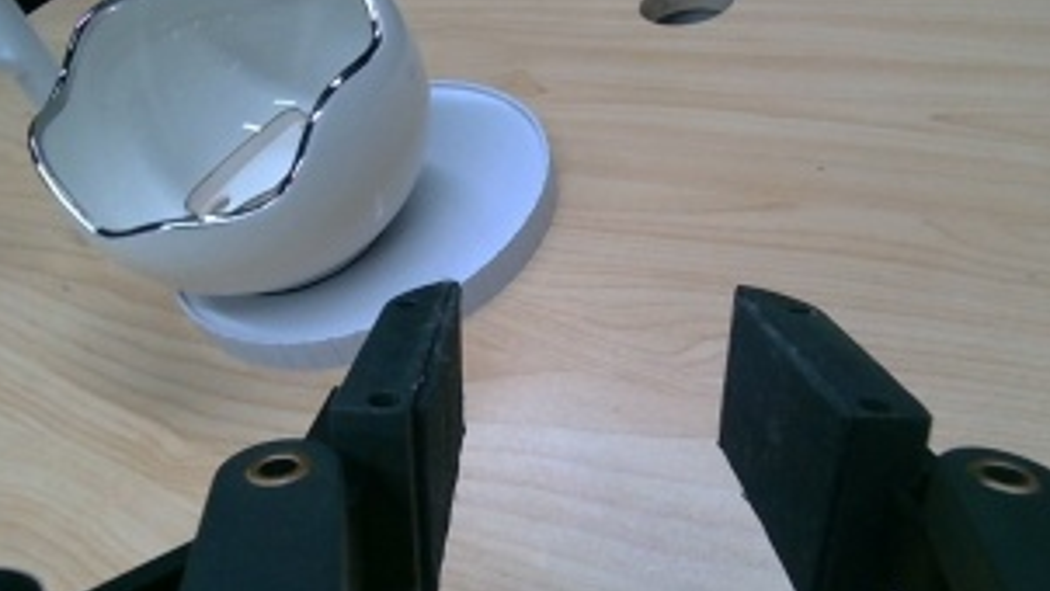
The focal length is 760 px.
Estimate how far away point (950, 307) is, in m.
0.239
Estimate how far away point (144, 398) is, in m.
0.288
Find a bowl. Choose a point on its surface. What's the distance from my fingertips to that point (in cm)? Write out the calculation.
Where the fingertips would meet: at (593, 363), depth ≈ 11.2 cm
Bowl: at (231, 123), depth ≈ 32.0 cm
Ahead = object depth − fingertip depth = 32.0 − 11.2 = 20.8 cm
Right of the fingertips ≈ -13.8 cm
Down from the fingertips ≈ -9.0 cm
Distance = √(ahead² + right² + down²) = √(20.8² + (-13.8)² + (-9.0)²) = 26.5 cm
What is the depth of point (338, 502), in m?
0.066
